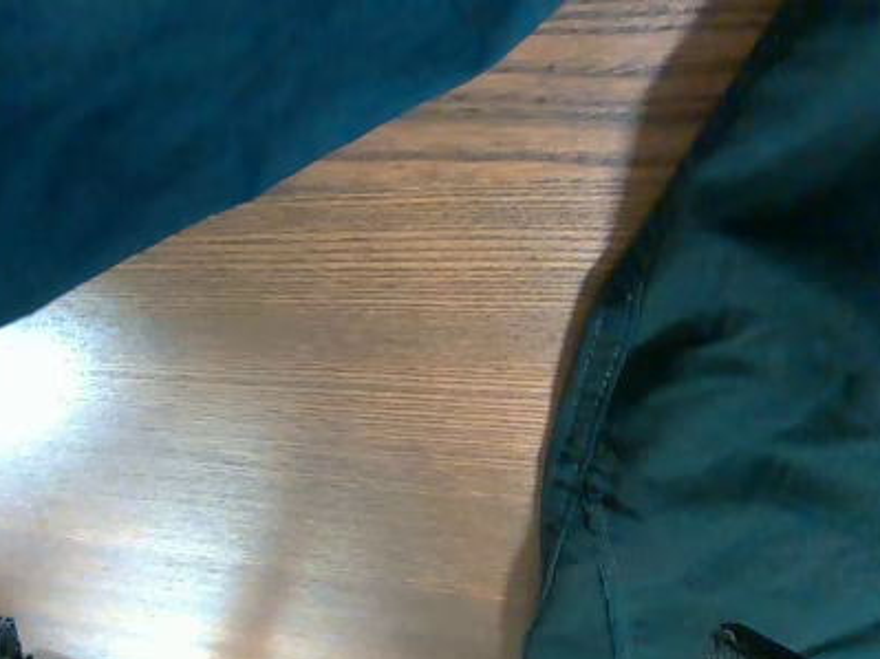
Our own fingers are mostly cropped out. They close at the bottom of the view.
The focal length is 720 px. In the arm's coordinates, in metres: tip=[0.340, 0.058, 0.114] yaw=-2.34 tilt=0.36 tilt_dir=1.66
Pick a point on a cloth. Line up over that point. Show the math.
Cloth: pixel (810, 483)
Where the gripper would land: (477, 231)
Error right in the image ≈ 0.100 m
Error up in the image ≈ -0.059 m
Image right, in the arm's axes = (cos(yaw), sin(yaw)) = (cos(-2.34), sin(-2.34)) = (-0.696, -0.718)
Image up, in the arm's axes = (-sin(yaw), cos(yaw)) = (0.718, -0.696)
Move = error right × image right + error up × image up = 0.100 × (-0.696, -0.718) + (-0.059) × (0.718, -0.696) = (-0.112, -0.031) m
Target = tip + move = (0.340, 0.058) + (-0.112, -0.031) = (0.228, 0.027) m
Length of the move = √((-0.112)² + (-0.031)²) = 0.116 m
Lined up already (within 0.02 m)? 0.116 ≥ 0.02, so no
